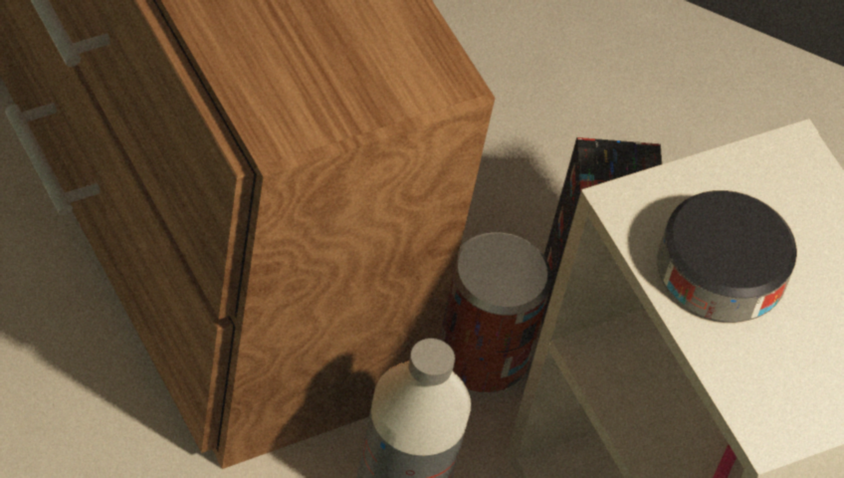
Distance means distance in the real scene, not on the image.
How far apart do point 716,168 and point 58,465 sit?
1.739ft

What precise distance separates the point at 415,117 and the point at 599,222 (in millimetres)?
137

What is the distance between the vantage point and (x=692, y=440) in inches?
76.37

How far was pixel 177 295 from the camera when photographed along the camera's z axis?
6.570ft

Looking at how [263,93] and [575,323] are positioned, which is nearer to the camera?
[263,93]

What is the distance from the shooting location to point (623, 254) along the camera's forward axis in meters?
1.832

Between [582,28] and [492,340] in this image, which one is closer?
[492,340]

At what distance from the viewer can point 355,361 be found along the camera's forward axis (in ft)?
6.703

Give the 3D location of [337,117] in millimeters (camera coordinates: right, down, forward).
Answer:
(-54, -78, 1839)

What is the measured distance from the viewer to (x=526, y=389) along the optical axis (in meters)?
2.041

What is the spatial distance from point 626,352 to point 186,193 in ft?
1.065

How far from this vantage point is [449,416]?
196.3 cm

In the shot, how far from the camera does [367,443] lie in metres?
2.011

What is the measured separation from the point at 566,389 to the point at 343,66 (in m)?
0.324

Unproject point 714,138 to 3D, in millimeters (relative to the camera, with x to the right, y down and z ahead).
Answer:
(238, -81, 2325)

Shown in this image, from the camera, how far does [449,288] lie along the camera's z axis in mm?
2024
